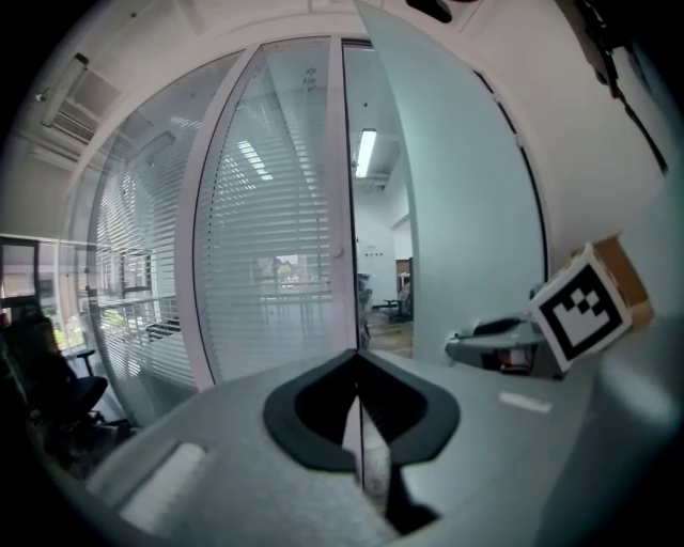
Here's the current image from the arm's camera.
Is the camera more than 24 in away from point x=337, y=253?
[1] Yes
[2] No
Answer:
2
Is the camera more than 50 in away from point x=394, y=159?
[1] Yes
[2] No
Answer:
1
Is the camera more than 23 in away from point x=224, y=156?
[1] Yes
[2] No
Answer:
2
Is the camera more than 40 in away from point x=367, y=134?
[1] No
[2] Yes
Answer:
2
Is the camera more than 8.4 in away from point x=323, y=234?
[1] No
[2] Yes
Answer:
2
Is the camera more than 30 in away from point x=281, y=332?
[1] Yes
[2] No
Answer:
2
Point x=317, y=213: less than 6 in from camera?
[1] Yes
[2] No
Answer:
2
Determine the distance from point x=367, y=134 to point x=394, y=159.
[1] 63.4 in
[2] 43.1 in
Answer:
1
